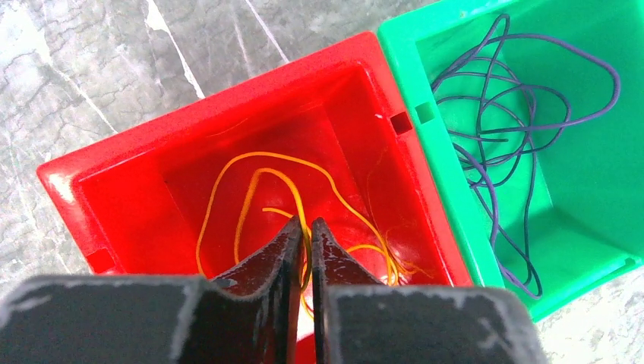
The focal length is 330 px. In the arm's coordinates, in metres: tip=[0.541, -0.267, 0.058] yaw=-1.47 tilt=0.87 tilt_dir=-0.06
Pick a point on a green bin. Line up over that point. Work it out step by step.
Green bin: pixel (586, 220)
Spot straight below the gripper: (297, 211)
Error right in the image ≈ 0.179 m
Error up in the image ≈ -0.005 m
Image right, in the arm's axes = (cos(yaw), sin(yaw)) = (cos(-1.47), sin(-1.47)) = (0.101, -0.995)
Image up, in the arm's axes = (-sin(yaw), cos(yaw)) = (0.995, 0.101)
Move = error right × image right + error up × image up = 0.179 × (0.101, -0.995) + (-0.005) × (0.995, 0.101) = (0.013, -0.179) m
Target = tip + move = (0.541, -0.267) + (0.013, -0.179) = (0.554, -0.446) m
Distance to move = √(0.013² + (-0.179)²) = 0.179 m
Lined up already (within 0.02 m)? 0.179 ≥ 0.02, so no
